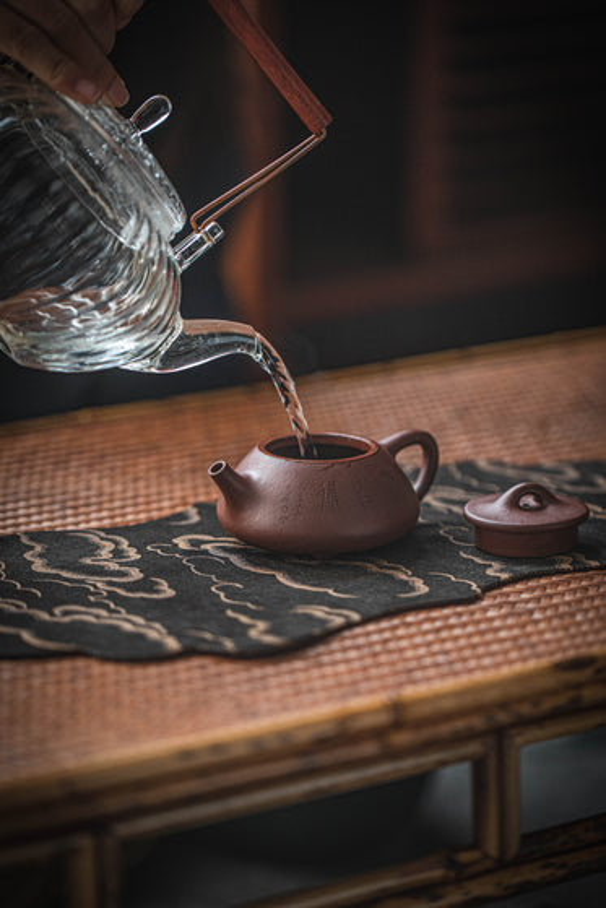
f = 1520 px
- width of the teapot handle @ x=426, y=455? (Unit: cm) Digits only.
= 3
- Give me a length estimate for the glass teapot spout @ x=205, y=345. (Unit: cm) Digits only.
= 8
- Would a 4 cm slot accommodate the glass teapot spout @ x=205, y=345 widthwise?
= yes
- i need the depth for the purple clay teapot @ x=324, y=492
(Unit: cm) Digits only.
= 89
- how long the purple clay teapot @ x=324, y=492 is? (Unit: cm) Digits only.
= 13
- Work out how long the teapot lid @ x=525, y=522 is. (Unit: cm) Digits only.
= 7
